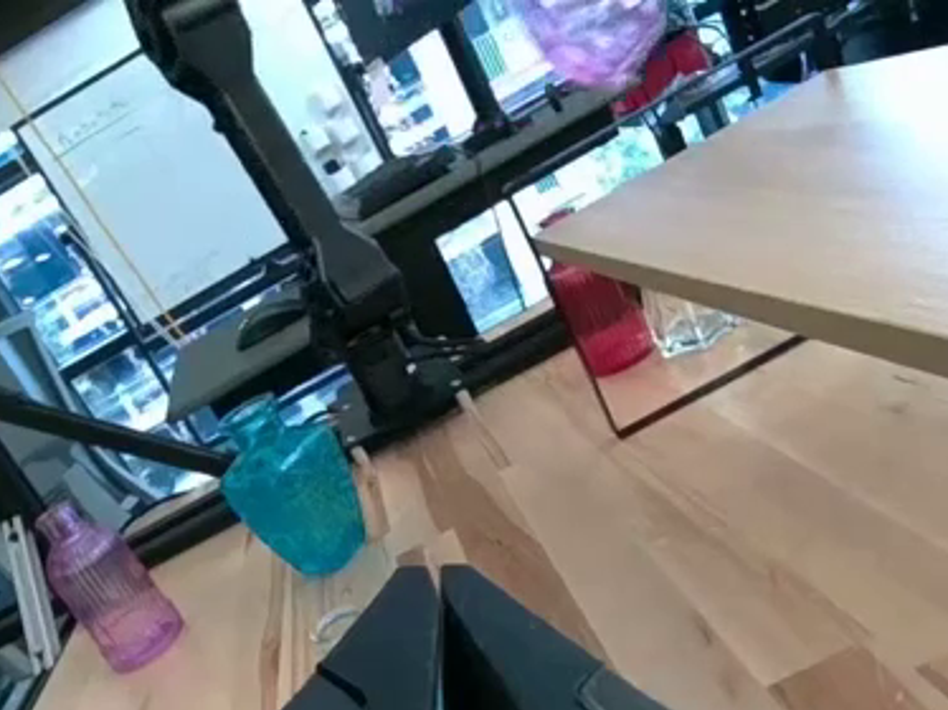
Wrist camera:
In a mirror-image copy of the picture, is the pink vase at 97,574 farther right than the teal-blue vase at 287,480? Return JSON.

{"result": "yes"}

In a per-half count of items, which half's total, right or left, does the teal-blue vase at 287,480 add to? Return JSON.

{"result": "left"}

